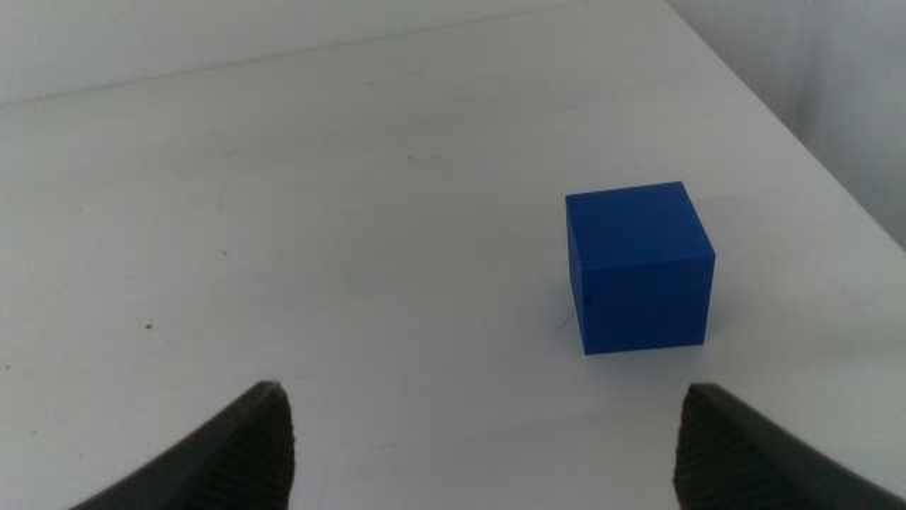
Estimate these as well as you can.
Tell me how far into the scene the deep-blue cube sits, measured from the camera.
25.2cm
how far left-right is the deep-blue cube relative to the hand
right: 6.7cm
